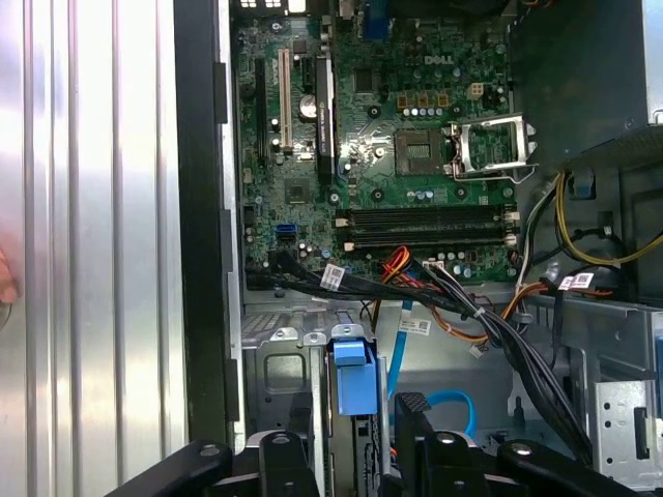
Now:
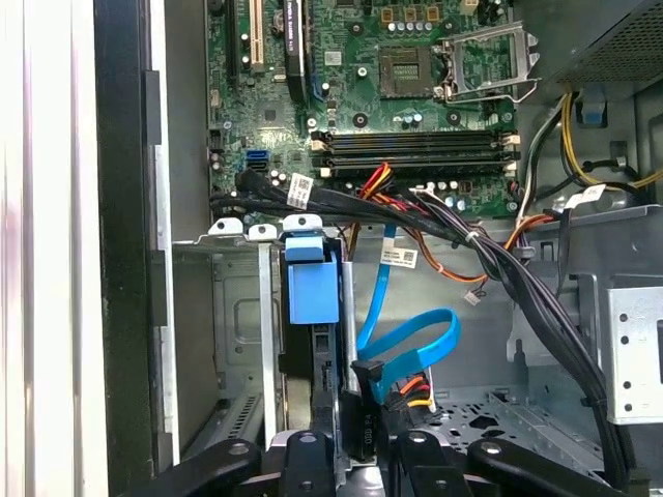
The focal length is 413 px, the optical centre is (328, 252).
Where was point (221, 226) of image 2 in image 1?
[280, 334]
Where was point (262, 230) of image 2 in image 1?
[314, 337]
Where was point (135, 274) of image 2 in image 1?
[215, 383]
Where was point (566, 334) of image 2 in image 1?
[559, 405]
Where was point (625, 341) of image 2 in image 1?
[608, 424]
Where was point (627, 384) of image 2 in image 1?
[609, 460]
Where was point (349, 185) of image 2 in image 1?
[369, 256]
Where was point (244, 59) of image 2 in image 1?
[275, 142]
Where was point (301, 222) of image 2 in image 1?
[347, 330]
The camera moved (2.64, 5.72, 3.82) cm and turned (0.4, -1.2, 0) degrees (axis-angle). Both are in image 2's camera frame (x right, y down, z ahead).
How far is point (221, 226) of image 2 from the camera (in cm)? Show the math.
Same point in image 1: (280, 334)
Lens distortion: small
Without the rotation = (280, 334) rotated by (-0.4, 1.2, 0) degrees = (289, 337)
Parallax in y = 337 - 226 = 111 px
Pixels from centre = 337 - 252 = 85 px
Depth = (focal length · move down - pixels from centre · move ahead) / parallax = (413 · 5.72 - 85 · 3.82) / 111 = (2362.36 - 324.7) / 111 = 2037.66 / 111 = 18.4 cm
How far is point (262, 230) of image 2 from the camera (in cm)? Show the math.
Same point in image 1: (314, 337)
Lens distortion: small
Without the rotation = (314, 337) rotated by (-0.4, 1.2, 0) degrees = (323, 340)
Parallax in y = 340 - 230 = 110 px
Pixels from centre = 340 - 252 = 88 px
Depth = (focal length · move down - pixels from centre · move ahead) / parallax = (413 · 5.72 - 88 · 3.82) / 110 = (2362.36 - 336.16) / 110 = 2026.2 / 110 = 18.4 cm
